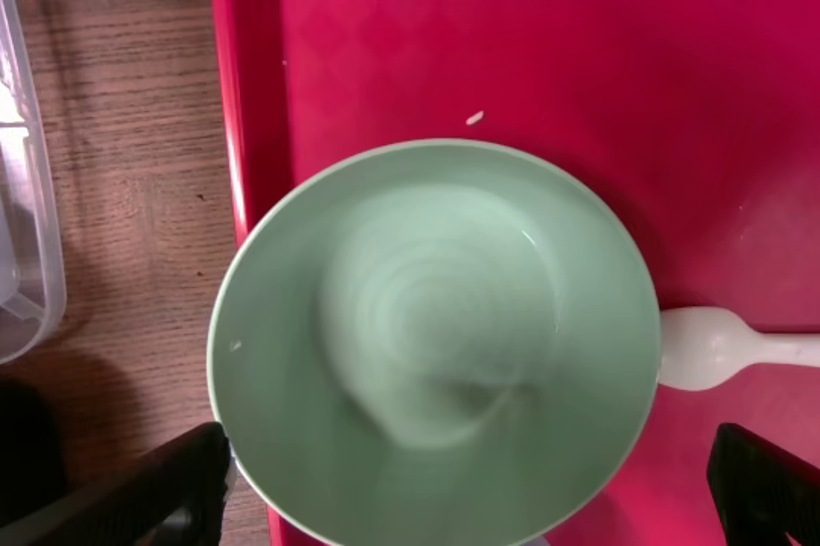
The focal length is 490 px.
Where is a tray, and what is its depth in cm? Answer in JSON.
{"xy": [749, 116], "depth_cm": 17.6}
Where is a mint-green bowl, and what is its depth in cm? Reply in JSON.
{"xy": [435, 340], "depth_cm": 17.6}
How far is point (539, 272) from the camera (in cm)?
17.6
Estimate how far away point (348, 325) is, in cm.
16.9
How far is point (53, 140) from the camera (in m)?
0.147
